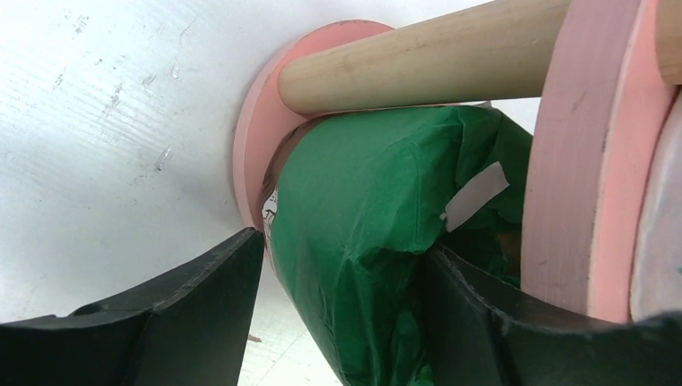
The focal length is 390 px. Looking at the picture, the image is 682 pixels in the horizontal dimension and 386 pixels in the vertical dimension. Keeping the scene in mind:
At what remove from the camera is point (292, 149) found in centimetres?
21.7

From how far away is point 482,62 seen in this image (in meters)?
0.115

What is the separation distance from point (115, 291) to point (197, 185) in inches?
2.72

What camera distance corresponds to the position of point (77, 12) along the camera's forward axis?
17.9 centimetres

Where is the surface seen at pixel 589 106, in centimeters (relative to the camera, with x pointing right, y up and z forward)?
(5.1, 1.8, 7.7)

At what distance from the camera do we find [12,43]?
16.7cm

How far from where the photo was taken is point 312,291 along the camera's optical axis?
130 mm

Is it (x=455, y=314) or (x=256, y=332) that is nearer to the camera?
(x=455, y=314)

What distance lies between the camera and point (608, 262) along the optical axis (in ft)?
0.268

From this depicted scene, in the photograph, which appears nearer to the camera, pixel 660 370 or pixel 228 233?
pixel 660 370

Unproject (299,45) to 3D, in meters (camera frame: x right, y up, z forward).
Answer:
(-0.022, 0.080, 0.210)

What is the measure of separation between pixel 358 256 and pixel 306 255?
3.0 cm

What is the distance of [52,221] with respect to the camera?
7.20 inches

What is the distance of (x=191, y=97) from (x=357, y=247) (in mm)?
147

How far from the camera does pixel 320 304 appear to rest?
0.124 meters

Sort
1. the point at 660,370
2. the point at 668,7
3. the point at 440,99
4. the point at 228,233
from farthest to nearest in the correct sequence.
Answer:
the point at 228,233, the point at 440,99, the point at 668,7, the point at 660,370

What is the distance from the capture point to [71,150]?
184 millimetres

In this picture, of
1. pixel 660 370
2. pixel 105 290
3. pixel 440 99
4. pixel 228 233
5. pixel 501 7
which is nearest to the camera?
pixel 660 370

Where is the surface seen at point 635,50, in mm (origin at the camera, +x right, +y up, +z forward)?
(59, 29, 76)

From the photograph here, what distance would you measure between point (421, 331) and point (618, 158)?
0.076m

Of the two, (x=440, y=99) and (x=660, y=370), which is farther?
(x=440, y=99)

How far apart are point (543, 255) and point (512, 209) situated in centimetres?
4.5
